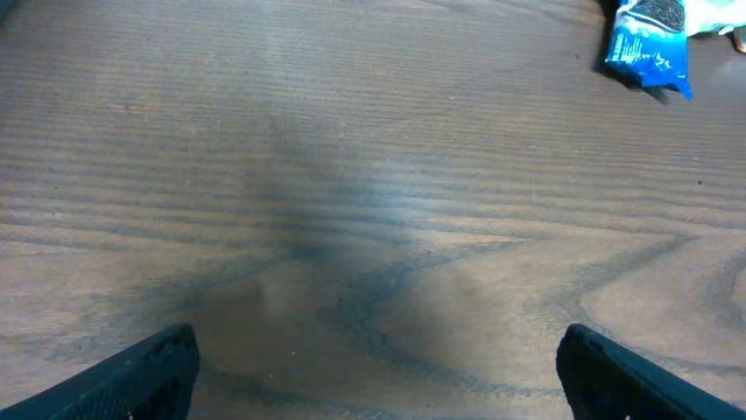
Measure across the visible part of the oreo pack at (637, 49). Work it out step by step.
Real span ≈ 5.3 cm
Edges: (610, 49), (687, 49)
Span in the image = 687 - 610 = 77 px
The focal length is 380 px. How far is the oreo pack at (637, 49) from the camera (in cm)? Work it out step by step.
Depth = focal length × real span / span in the image = 380 × 5.3 / 77 = 26.2 cm
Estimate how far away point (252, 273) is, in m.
0.176
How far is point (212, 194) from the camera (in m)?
0.189
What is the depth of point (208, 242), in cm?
17.9
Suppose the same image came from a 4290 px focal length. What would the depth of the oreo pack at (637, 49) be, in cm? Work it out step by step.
Depth = focal length × real span / span in the image = 4290 × 5.3 / 77 = 295.3 cm
